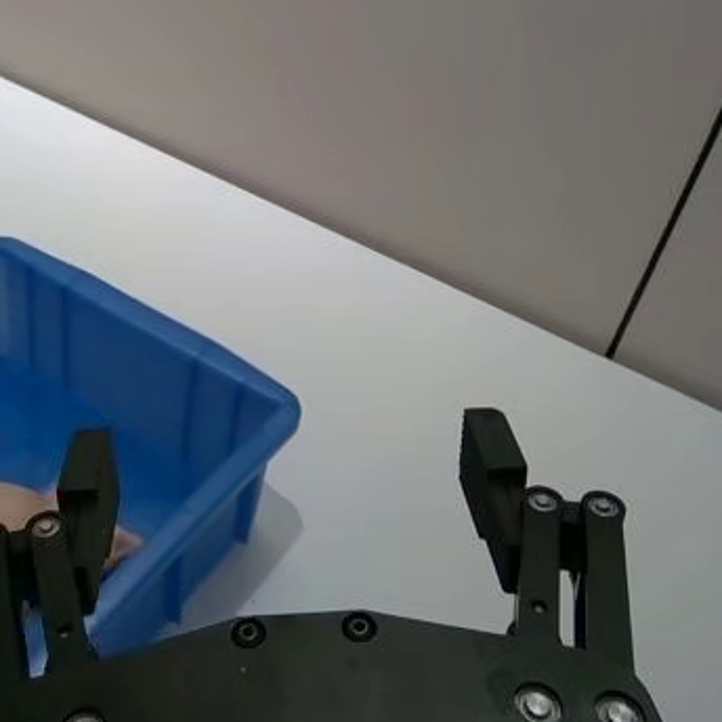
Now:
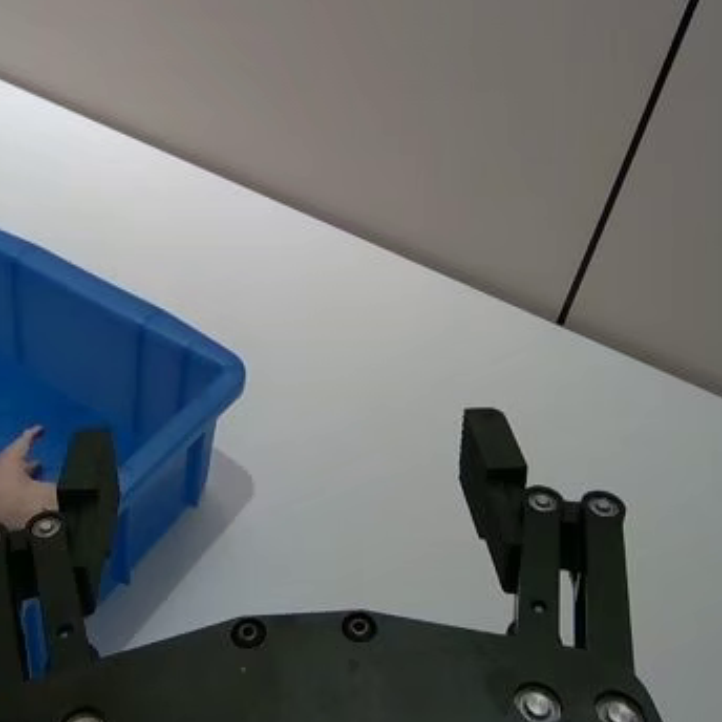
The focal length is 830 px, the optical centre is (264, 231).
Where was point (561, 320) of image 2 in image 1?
[610, 353]
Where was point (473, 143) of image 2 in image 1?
[523, 172]
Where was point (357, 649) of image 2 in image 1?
on the gripper
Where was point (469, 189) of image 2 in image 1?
[518, 219]
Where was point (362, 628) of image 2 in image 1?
on the gripper
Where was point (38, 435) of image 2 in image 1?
hidden
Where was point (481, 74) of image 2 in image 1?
[534, 103]
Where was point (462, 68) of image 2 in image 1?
[515, 96]
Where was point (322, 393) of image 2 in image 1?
[369, 426]
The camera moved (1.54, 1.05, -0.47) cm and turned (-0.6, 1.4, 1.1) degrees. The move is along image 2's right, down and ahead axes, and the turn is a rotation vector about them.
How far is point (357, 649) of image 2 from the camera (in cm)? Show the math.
Match in image 1: it moves with the camera, so can't triangulate
Depth ≈ 11.2 cm
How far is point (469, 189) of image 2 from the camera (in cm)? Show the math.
Match in image 1: (518, 219)
Lens distortion: small
With the camera's turn undone = (518, 219) rotated by (0.6, -1.4, -1.1) degrees = (496, 206)
Shift in x = 496 − 469 = 27 px
Pixels from centre = 496 − 264 = 232 px
Depth = (focal length × move right − pixels from centre × move ahead) / shift = (830 × 1.54 − 232 × (-0.47)) / 27 = (1278.2 − (-109.04)) / 27 = 1387.24 / 27 = 51.4 cm
